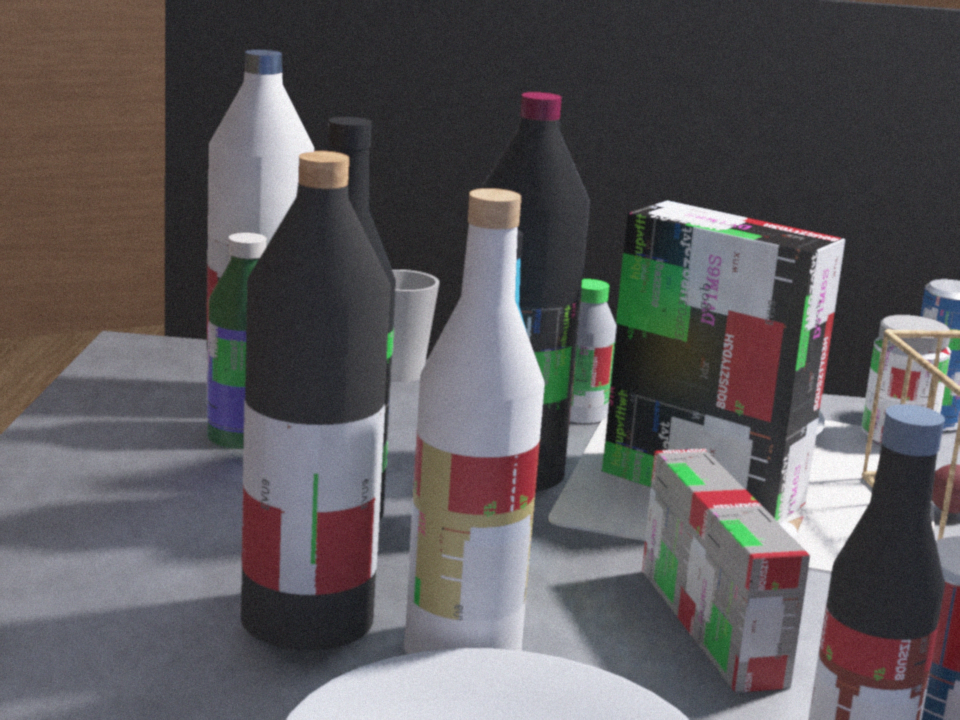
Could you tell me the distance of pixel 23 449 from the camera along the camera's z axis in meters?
1.284

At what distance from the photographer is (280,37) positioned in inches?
68.78

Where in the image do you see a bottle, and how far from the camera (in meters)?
[314,420], 0.959 meters

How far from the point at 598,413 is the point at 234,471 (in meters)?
0.341

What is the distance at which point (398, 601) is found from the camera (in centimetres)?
108.2

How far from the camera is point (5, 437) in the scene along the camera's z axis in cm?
130.4

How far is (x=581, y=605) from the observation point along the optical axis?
1094 millimetres

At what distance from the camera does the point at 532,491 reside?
97.8 centimetres

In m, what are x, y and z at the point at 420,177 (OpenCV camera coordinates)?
(-0.067, -0.206, 1.786)

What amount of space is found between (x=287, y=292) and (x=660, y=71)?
893mm

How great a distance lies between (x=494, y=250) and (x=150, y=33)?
3041mm

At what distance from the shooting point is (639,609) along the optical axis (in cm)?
109.4

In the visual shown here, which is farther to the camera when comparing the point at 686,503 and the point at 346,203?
the point at 686,503

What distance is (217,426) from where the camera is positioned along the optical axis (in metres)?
1.314

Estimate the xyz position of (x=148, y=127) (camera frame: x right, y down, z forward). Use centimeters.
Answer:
(-80.5, -56.5, 384.4)

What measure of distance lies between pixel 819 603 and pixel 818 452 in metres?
0.289

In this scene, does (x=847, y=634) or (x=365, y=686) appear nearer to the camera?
(x=847, y=634)

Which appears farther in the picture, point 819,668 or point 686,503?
point 686,503
